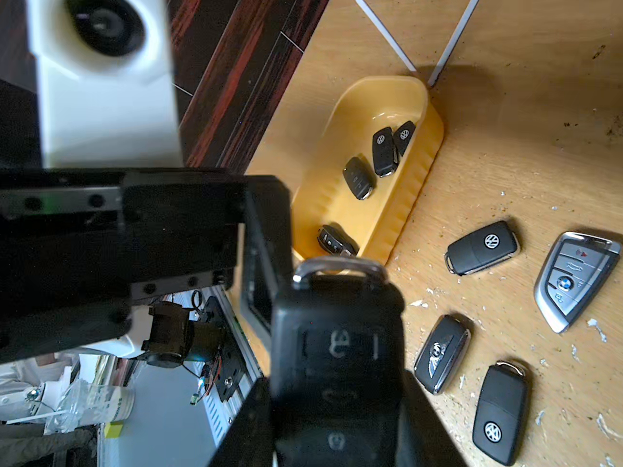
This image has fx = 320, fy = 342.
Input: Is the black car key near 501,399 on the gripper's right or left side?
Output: Right
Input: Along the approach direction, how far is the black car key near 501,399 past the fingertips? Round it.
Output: Around 11 centimetres
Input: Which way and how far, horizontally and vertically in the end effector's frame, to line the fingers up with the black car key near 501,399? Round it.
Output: Right: 14 centimetres; down: 16 centimetres
